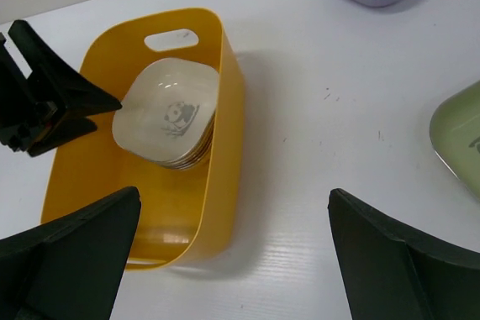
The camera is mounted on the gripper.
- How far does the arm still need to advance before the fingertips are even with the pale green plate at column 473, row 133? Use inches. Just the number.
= 6.7
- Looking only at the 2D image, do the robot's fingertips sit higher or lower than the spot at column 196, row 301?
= higher
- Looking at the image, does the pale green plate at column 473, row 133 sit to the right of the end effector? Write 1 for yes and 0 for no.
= 1
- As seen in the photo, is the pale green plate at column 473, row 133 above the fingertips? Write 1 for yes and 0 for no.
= 1
